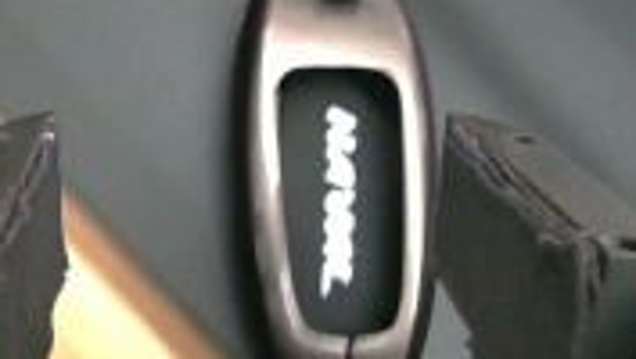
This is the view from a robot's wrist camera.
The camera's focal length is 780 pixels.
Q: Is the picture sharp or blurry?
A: Fairly blurry and low resolution
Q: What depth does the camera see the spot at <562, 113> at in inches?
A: 7.2 inches
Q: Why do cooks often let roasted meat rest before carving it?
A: Resting helps the meat hold on to its juices when it is cut.
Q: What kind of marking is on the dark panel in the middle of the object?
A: It has white, slanted lettering running lengthwise, too blurry to read with certainty.
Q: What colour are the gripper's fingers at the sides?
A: Dark grey
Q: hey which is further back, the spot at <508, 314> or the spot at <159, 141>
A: the spot at <159, 141>
